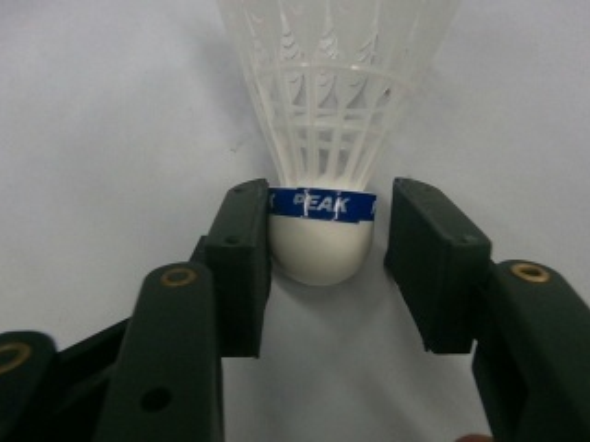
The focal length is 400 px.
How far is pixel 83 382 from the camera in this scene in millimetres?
63

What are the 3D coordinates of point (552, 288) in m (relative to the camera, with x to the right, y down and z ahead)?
(0.043, 0.011, 0.065)

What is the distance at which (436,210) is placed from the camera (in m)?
0.083

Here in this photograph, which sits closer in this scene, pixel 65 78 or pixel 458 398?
pixel 458 398

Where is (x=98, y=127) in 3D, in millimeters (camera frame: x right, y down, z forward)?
(-59, -28, 120)

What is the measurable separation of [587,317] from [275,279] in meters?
0.069

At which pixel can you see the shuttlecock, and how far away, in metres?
[323, 111], 0.099 metres

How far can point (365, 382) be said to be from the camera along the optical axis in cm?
10.3

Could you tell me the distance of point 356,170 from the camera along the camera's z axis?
102mm

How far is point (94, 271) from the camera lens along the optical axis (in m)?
0.111

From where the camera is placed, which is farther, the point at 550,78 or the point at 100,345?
the point at 550,78

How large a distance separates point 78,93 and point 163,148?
0.109 feet

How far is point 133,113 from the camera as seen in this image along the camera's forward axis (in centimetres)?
12.1

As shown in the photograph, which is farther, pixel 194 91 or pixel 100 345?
pixel 194 91

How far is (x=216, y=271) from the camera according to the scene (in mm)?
74

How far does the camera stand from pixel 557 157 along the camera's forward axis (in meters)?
0.113

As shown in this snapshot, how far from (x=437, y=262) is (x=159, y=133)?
8.7 centimetres

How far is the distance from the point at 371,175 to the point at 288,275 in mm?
34
